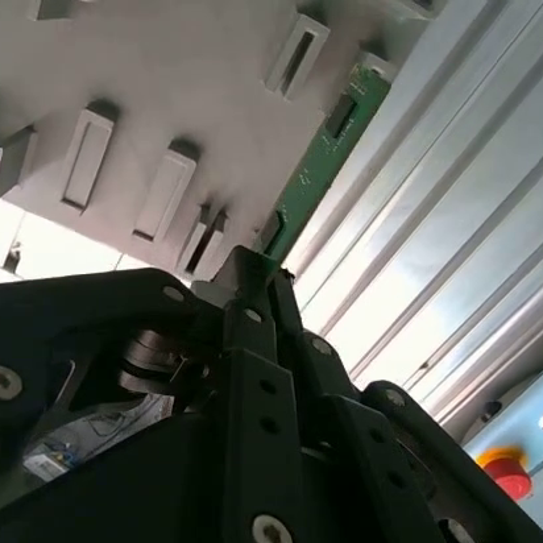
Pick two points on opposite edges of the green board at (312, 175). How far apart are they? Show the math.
True span: about 6.1 cm
Edge pixels: (265, 253), (376, 73)
Span in pixels = sqrt((376 - 265)^2 + (253 - 73)^2) = 211 px
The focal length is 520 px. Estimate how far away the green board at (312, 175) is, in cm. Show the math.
Distance = focal length * true span / span in pixels = 520 * 6.1 / 211 = 15.0 cm
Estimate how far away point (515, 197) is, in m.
0.297
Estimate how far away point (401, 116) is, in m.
0.278
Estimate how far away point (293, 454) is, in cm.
8.2
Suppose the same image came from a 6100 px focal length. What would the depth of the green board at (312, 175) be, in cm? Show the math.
Distance = focal length * true span / span in pixels = 6100 * 6.1 / 211 = 176.4 cm
